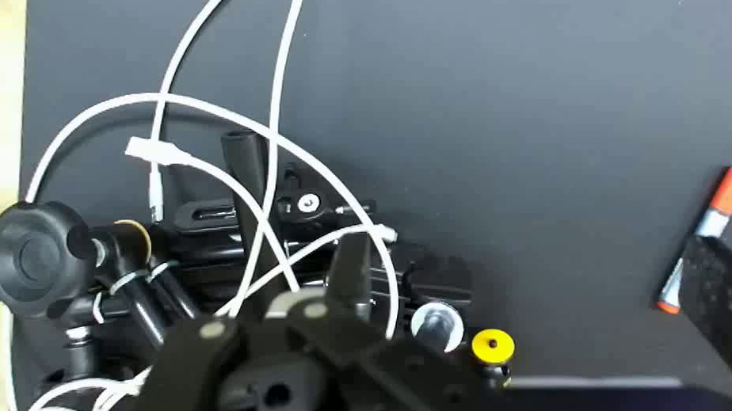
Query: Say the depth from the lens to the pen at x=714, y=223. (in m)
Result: 0.445 metres
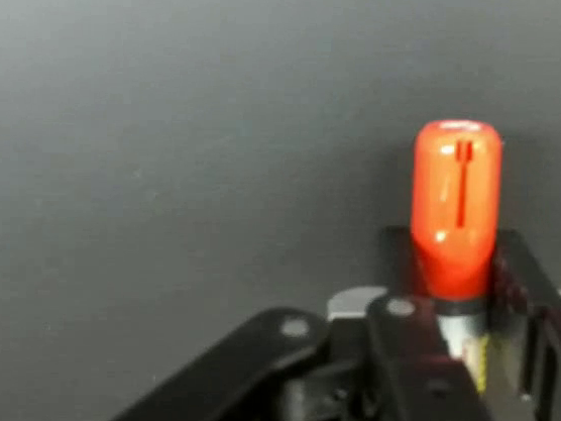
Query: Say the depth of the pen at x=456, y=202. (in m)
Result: 0.155 metres
